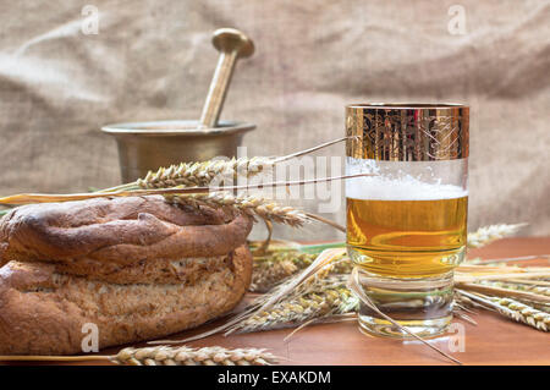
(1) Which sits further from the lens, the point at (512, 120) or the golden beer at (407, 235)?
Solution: The point at (512, 120)
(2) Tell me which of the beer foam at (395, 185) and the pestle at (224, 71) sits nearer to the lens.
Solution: The beer foam
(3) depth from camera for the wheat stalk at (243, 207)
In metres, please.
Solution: 0.587 m
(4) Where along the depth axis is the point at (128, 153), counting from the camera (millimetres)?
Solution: 717 mm
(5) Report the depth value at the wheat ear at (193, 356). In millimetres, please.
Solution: 543 mm
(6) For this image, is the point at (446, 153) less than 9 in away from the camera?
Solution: No
